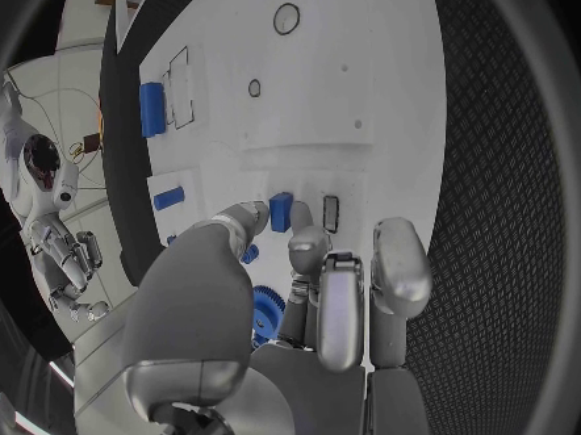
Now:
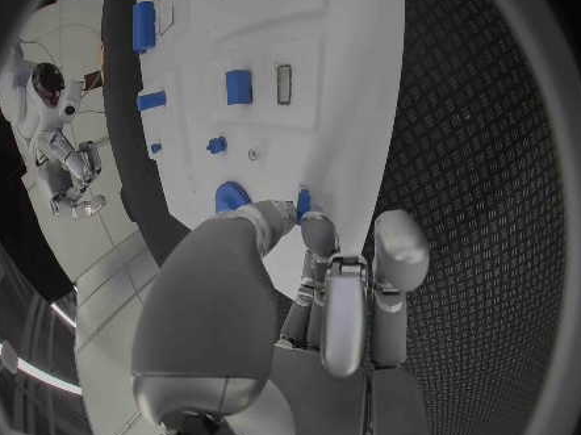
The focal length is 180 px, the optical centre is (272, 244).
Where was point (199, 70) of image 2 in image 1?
[224, 174]
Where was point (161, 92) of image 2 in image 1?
[177, 189]
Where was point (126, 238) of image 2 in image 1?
[125, 299]
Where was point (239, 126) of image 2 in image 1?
[275, 241]
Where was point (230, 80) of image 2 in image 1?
[276, 209]
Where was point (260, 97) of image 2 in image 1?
[304, 222]
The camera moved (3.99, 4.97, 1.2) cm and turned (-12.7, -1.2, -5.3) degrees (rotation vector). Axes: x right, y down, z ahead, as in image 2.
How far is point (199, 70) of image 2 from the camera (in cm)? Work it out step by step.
Match in image 1: (224, 174)
Lens distortion: too large to triangulate
Depth by eye ≈ 15.0 cm
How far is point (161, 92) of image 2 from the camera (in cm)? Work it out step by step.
Match in image 1: (177, 189)
Lens distortion: too large to triangulate
Depth by eye ≈ 17.7 cm
